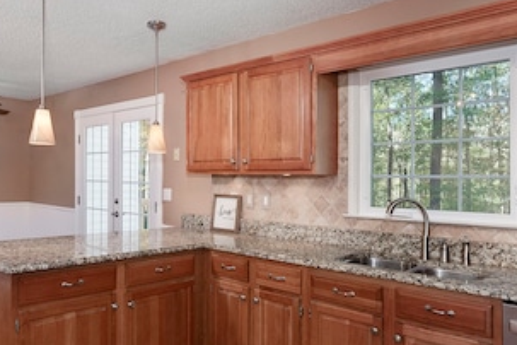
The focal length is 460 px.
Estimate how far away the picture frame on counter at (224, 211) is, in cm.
395.5
